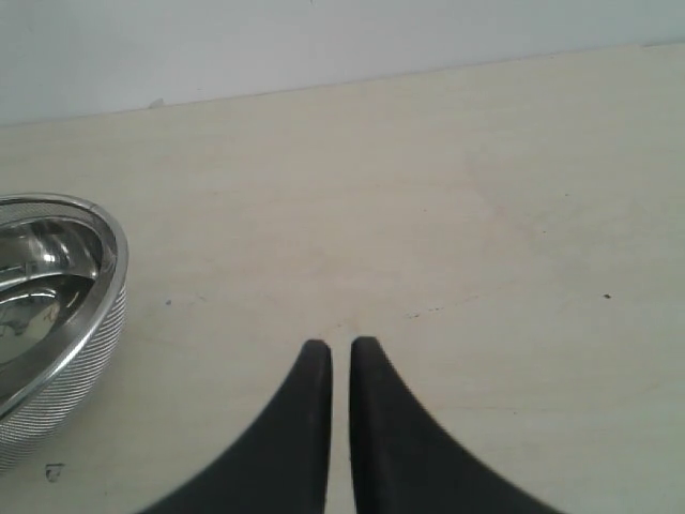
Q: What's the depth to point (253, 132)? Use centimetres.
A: 59.4
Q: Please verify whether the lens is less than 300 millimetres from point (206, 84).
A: no
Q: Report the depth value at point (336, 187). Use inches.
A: 19.0
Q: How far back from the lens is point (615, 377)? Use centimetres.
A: 29.7
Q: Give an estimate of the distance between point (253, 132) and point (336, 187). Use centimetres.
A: 16.4
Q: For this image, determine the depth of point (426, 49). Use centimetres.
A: 64.6
